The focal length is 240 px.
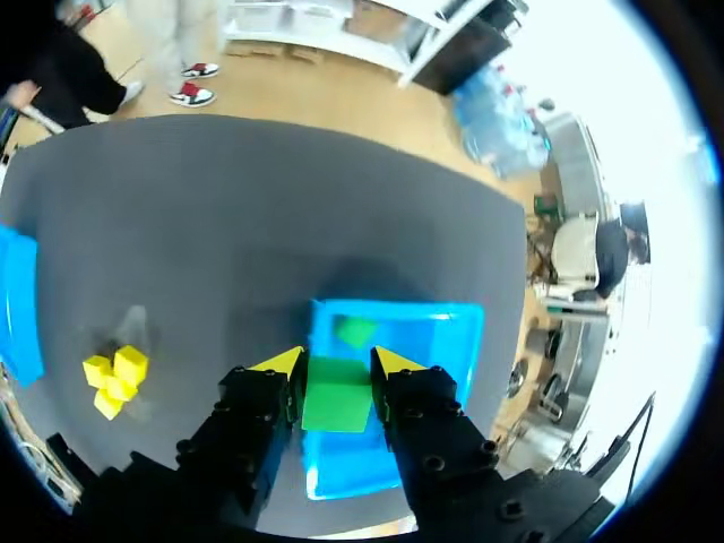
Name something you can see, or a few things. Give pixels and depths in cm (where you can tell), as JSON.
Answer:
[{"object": "yellow cubes", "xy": [112, 378]}, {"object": "bin", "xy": [440, 329], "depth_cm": 26.6}]

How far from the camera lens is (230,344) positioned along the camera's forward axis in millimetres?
208

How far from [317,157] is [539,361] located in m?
2.656

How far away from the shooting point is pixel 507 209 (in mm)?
328

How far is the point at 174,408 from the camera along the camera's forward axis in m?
0.182

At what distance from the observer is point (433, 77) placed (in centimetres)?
103.1

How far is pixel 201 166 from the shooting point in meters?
0.201

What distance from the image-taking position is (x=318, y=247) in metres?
0.237

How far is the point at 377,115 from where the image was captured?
3.425ft

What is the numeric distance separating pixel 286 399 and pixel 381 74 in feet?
5.041

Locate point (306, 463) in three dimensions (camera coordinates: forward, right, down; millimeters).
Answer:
(165, -39, 187)

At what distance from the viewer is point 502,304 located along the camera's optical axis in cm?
32.0

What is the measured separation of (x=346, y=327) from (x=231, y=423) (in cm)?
16.2

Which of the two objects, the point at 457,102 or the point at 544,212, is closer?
the point at 457,102

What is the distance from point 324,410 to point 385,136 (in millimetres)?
1205

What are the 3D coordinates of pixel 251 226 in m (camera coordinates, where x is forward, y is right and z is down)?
(0.218, -0.093, -0.037)

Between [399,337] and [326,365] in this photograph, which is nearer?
[326,365]

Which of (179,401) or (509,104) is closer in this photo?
(179,401)
